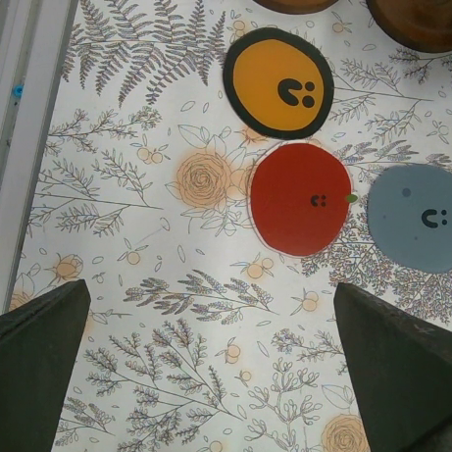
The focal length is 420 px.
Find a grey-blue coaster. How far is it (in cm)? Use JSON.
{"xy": [420, 223], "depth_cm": 32.4}
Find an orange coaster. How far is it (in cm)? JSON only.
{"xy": [276, 71], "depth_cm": 32.3}
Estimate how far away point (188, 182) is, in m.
0.313
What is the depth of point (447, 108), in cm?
33.3
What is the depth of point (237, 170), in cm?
31.7
